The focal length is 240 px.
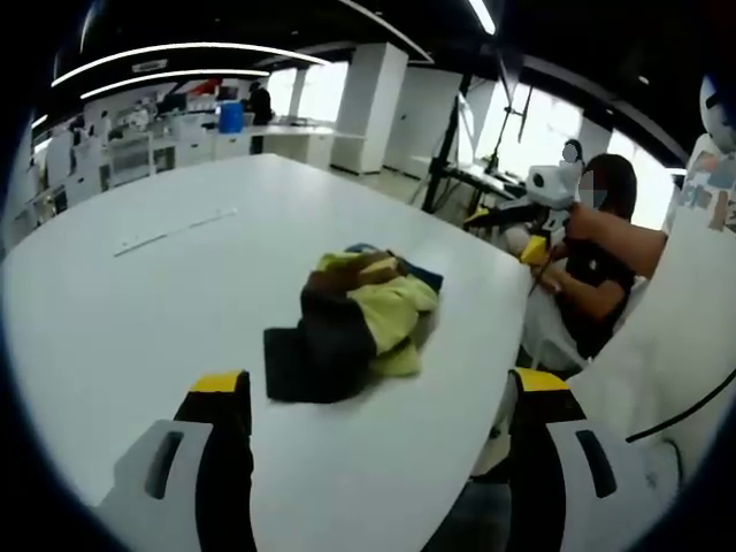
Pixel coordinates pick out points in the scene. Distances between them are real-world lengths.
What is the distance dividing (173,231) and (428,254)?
50.4 centimetres

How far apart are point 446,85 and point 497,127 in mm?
1190

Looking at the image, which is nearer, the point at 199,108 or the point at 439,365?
the point at 439,365

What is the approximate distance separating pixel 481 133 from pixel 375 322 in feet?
14.74

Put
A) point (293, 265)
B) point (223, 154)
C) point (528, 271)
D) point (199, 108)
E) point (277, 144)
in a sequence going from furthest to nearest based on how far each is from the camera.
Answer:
point (199, 108)
point (277, 144)
point (223, 154)
point (528, 271)
point (293, 265)

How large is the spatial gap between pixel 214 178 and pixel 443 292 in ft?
2.40

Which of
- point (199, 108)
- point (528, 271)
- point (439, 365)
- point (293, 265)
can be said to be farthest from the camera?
point (199, 108)

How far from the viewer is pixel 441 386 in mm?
232

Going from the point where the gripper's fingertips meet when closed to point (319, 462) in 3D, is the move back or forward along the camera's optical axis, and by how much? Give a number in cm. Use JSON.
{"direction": "forward", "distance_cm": 2.4}

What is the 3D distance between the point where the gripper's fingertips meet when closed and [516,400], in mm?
76

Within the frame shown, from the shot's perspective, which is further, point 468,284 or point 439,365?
point 468,284

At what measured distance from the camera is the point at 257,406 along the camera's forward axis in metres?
0.17

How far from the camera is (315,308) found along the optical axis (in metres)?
0.24

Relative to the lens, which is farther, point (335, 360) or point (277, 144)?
point (277, 144)

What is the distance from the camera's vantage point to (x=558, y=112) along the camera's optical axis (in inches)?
102.48

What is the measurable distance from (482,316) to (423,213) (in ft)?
1.30

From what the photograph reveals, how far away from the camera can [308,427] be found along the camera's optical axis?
0.17 meters

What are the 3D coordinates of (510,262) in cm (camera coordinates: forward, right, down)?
(53.7, 32.4, -2.7)

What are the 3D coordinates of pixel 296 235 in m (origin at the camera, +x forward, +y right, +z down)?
(0.416, -0.146, -0.069)

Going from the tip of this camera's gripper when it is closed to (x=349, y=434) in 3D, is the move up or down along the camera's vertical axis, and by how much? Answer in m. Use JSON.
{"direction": "down", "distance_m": 0.086}

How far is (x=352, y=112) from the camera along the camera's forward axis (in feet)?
11.36

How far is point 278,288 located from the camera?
0.30 meters

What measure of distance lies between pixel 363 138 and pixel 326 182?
3267 millimetres

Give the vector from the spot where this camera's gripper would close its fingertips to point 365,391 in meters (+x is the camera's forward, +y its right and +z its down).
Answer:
(0.089, -0.009, 0.061)

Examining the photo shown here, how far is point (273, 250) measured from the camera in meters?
0.36

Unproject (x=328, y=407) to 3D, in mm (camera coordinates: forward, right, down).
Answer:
(191, -44, 119)

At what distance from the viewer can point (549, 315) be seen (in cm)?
69.1
